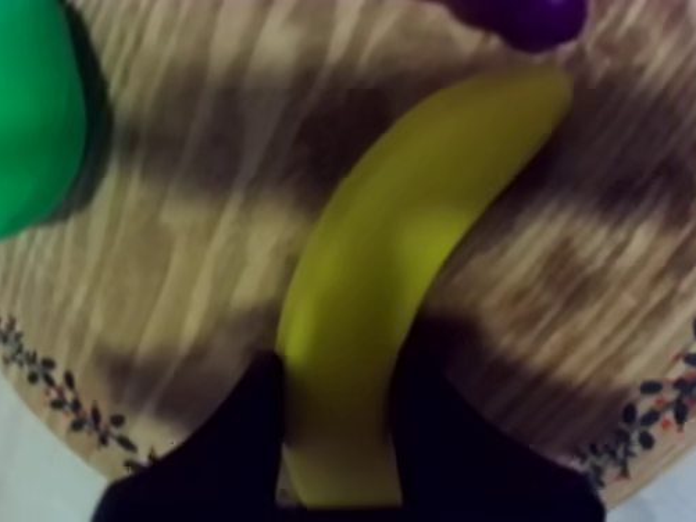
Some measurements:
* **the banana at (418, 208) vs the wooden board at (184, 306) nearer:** The banana.
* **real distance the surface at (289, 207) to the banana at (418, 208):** 0.05 metres.
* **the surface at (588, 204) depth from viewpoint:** 0.15 metres.
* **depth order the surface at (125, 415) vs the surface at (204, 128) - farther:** The surface at (125, 415).
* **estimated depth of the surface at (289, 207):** 0.16 metres.
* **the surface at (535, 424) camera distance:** 0.17 metres.
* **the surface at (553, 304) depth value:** 0.16 metres.
